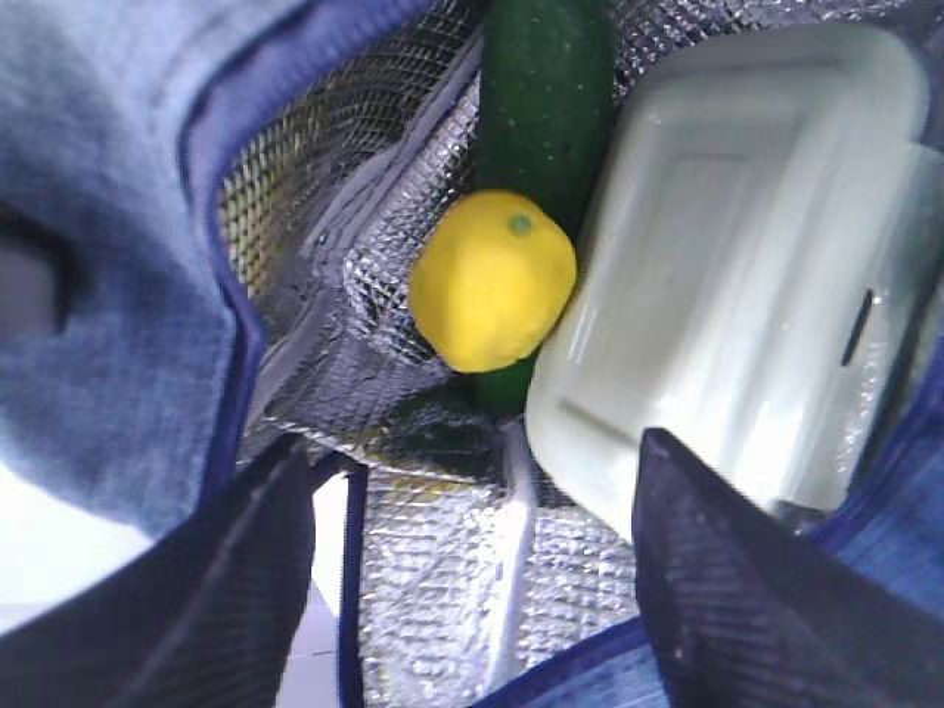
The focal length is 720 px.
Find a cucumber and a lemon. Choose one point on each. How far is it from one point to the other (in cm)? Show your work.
Cucumber: pixel (546, 89), depth ≈ 20.8 cm
Lemon: pixel (490, 282), depth ≈ 20.4 cm
Gap in the image plane ≈ 5.8 cm
Depth gap = 20.8 - 20.4 = 0.4 cm
Total distance = √(gap in the image plane² + depth gap²) = √(5.8² + 0.4²) = 5.8 cm
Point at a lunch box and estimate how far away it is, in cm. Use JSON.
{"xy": [738, 282], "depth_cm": 17.1}
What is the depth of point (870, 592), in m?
0.075
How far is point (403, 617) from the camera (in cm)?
19.9
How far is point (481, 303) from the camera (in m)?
0.207
